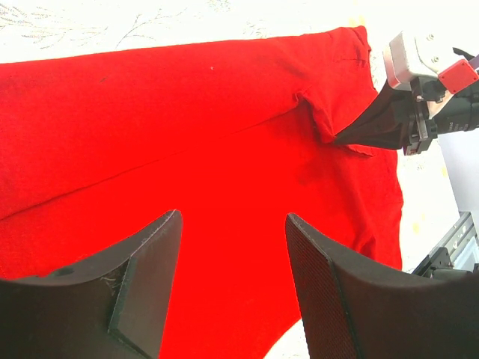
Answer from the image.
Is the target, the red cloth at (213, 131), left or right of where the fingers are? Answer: left
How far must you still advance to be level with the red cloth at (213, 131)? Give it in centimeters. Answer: 16.2
